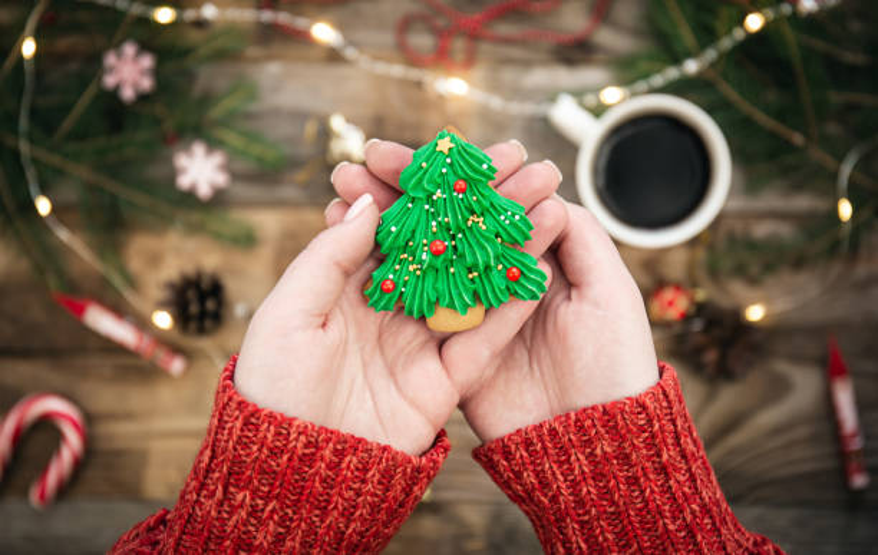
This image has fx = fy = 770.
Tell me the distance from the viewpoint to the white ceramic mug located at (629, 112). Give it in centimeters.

43.5

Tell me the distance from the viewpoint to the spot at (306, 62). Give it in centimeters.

50.2

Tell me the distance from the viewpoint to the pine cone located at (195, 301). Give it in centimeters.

48.7

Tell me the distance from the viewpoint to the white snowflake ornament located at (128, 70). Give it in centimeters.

48.9

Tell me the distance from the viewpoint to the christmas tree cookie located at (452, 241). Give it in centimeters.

36.4

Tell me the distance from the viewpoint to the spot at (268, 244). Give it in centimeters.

50.1

